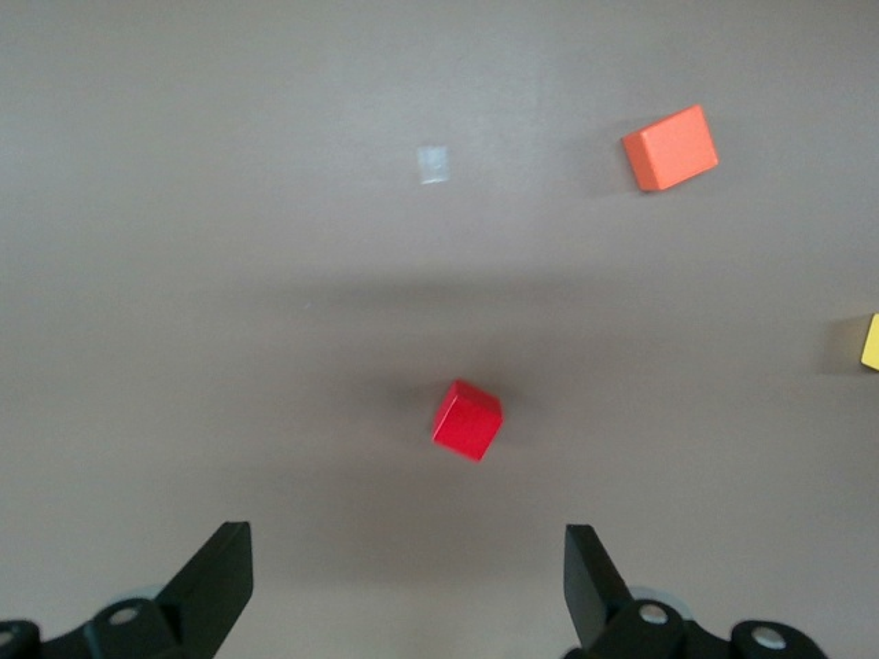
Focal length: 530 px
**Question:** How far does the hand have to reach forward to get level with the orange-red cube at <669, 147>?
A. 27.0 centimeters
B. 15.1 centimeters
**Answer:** A

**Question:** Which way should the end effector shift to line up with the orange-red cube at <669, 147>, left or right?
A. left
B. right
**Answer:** B

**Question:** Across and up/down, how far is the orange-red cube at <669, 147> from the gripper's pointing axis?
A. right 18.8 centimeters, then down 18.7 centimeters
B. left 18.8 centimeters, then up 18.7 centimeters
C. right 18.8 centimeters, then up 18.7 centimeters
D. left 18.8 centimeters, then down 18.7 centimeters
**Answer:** C

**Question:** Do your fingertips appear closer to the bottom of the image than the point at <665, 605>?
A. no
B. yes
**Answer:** A

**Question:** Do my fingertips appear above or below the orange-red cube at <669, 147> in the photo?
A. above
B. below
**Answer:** B

